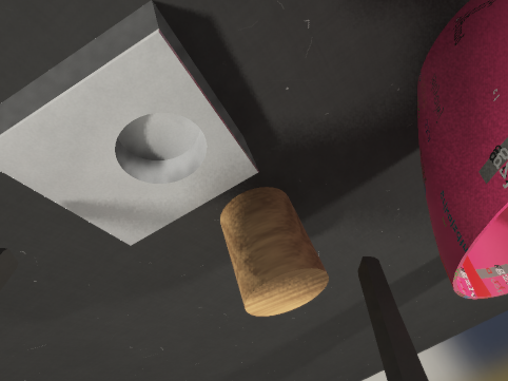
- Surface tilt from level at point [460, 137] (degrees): 64 deg
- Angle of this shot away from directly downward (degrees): 49 deg
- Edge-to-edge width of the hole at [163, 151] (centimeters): 3.1 centimetres
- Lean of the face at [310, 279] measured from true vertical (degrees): 90 deg
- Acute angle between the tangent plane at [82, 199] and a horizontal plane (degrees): 0 deg
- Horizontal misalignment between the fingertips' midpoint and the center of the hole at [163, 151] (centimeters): 1.3 centimetres
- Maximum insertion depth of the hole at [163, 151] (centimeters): 1.4 centimetres
